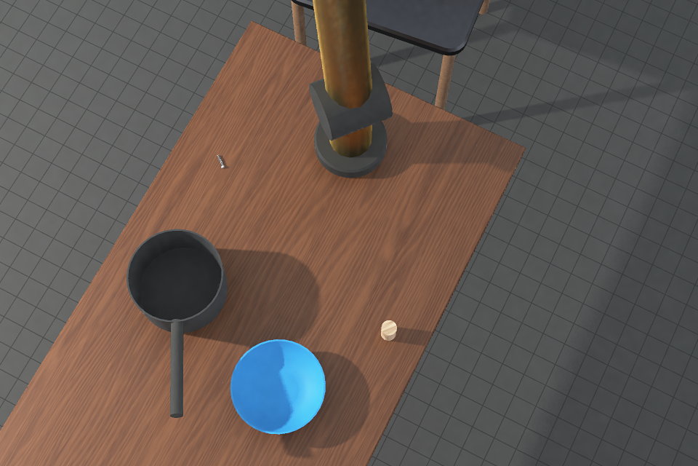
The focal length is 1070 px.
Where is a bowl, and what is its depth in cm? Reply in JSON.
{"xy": [278, 386], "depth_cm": 191.3}
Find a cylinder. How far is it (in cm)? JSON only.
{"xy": [388, 330], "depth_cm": 190.6}
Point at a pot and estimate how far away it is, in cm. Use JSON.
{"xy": [177, 292], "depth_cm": 196.8}
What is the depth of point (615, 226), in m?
2.780
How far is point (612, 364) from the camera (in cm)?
266.6
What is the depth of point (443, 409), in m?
2.631
